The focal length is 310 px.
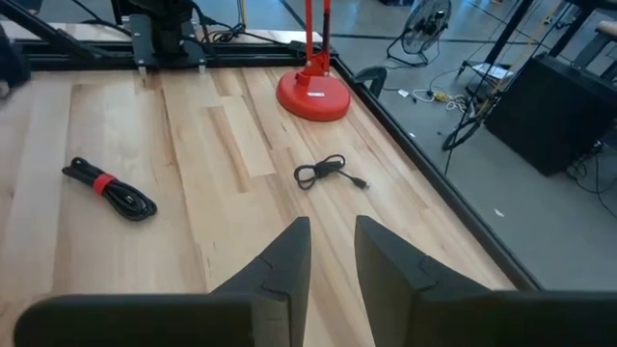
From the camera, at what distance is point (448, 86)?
2843 millimetres

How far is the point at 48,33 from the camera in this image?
0.495 m

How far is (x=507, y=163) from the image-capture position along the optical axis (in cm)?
214.9

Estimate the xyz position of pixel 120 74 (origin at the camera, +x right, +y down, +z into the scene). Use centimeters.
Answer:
(-33.8, -18.4, 56.3)

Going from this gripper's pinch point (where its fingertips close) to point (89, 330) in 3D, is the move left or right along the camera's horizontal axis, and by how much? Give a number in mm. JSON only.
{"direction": "left", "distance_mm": 35}

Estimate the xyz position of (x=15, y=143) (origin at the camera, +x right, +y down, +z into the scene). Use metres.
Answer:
(-0.389, -0.044, 0.415)

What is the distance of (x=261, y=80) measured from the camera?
64.6 cm

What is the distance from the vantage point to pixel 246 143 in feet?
1.665

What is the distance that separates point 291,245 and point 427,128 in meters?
2.388

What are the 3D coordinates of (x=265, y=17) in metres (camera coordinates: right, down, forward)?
(-0.403, -1.583, 3.112)

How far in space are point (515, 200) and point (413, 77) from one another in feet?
4.707

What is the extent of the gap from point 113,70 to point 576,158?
8.444 feet

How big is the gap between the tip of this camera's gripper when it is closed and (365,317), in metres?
0.285

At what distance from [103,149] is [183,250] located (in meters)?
0.204

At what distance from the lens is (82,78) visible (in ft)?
1.753

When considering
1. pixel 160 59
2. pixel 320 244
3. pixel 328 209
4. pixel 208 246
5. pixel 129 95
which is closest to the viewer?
pixel 208 246

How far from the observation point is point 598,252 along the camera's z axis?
172.5 centimetres

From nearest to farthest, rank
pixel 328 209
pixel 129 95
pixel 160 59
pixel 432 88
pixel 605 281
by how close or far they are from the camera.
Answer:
pixel 328 209
pixel 129 95
pixel 160 59
pixel 605 281
pixel 432 88

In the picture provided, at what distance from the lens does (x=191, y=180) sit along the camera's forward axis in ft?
1.418

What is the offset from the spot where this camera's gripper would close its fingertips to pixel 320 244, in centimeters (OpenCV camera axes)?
(0.9, 7.1, 29.6)

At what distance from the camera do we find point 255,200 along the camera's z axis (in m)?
0.432

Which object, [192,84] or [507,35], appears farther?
[507,35]

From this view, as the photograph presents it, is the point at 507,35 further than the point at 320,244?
Yes

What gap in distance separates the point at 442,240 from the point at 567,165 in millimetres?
2242

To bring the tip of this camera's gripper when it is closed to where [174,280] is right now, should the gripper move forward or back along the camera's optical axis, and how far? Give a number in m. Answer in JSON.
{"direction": "forward", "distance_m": 0.226}

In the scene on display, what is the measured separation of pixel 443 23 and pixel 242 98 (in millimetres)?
2996

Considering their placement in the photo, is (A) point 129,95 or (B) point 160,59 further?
(B) point 160,59
